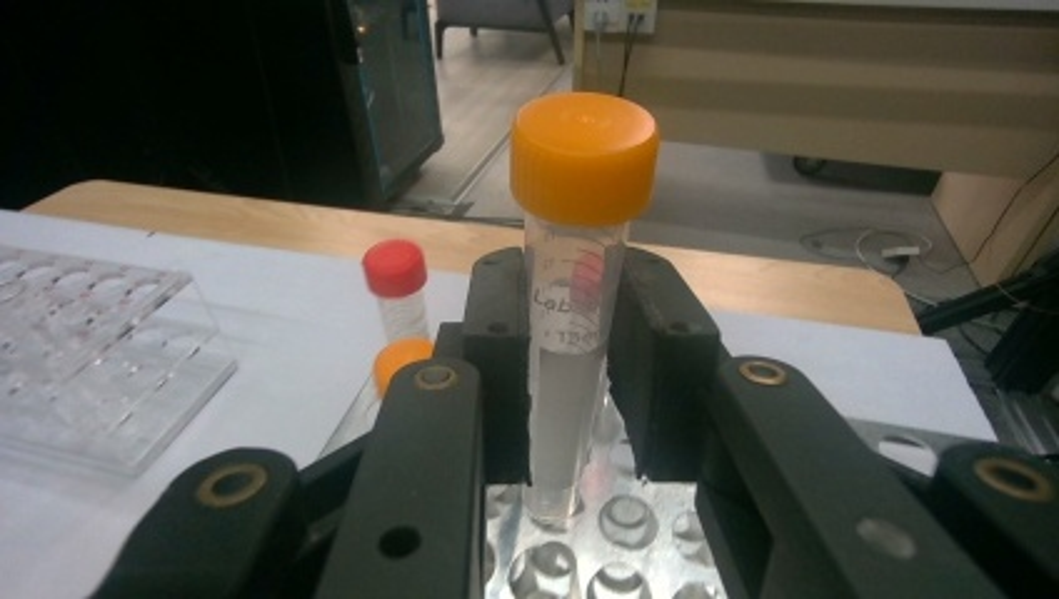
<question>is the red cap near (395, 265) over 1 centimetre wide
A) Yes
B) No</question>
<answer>A)</answer>
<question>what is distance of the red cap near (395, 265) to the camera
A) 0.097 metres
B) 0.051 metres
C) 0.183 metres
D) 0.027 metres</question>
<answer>C)</answer>
